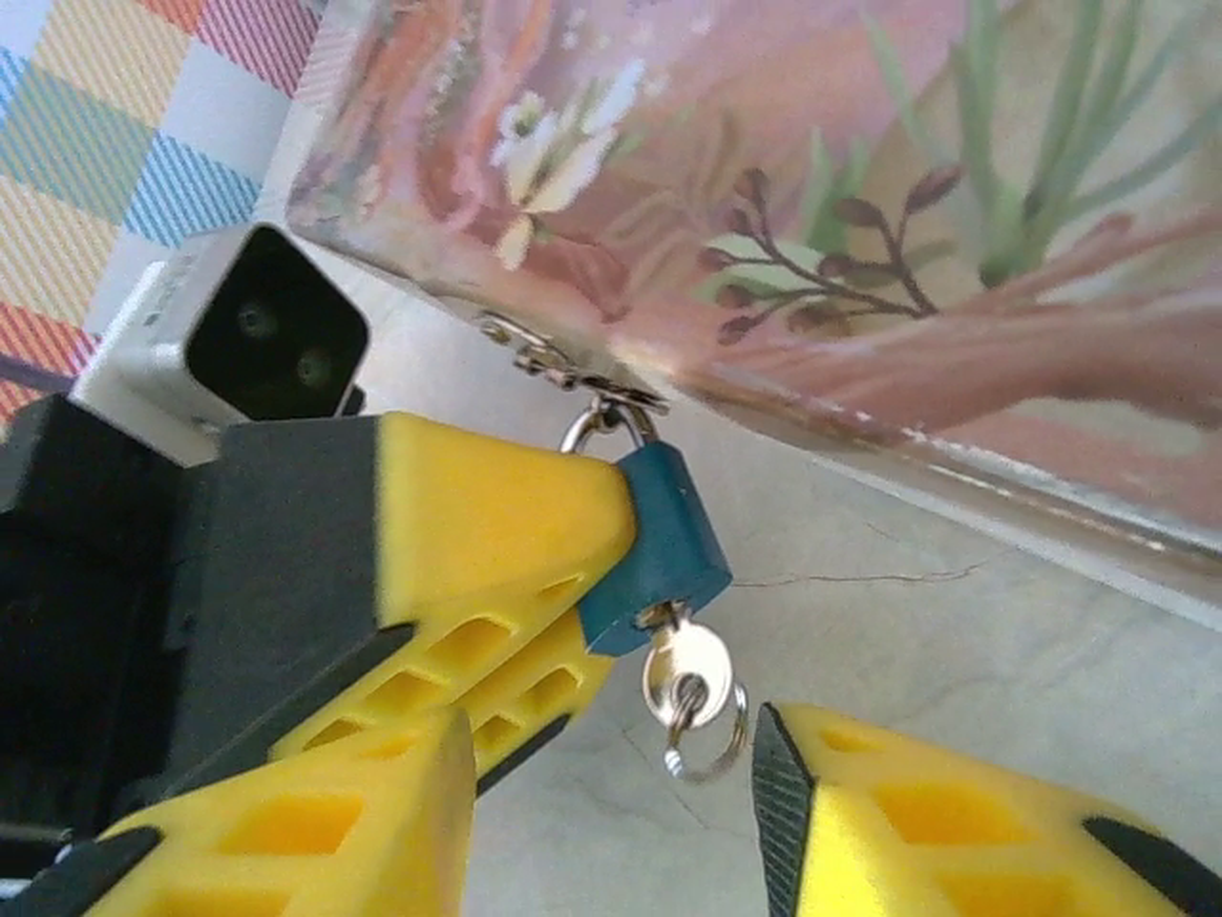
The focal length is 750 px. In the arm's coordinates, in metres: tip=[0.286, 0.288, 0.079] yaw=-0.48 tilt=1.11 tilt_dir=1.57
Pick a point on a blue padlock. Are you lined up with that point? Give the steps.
Blue padlock: at (673, 562)
Where the gripper would land, going straight down: (671, 750)
Gap right in the image ≈ 0.009 m
Gap up in the image ≈ 0.023 m
Image right, in the arm's axes = (cos(yaw), sin(yaw)) = (cos(-0.48), sin(-0.48)) = (0.887, -0.462)
Image up, in the arm's axes = (-sin(yaw), cos(yaw)) = (0.462, 0.887)
Move = gap right · image right + gap up · image up = 0.009 · (0.887, -0.462) + 0.023 · (0.462, 0.887) = (0.019, 0.016) m
Target = tip + move = (0.286, 0.288) + (0.019, 0.016) = (0.305, 0.304) m
Length of the move = √(0.019² + 0.016²) = 0.025 m
Lined up (within 0.02 m)? 0.025 ≥ 0.02, so no
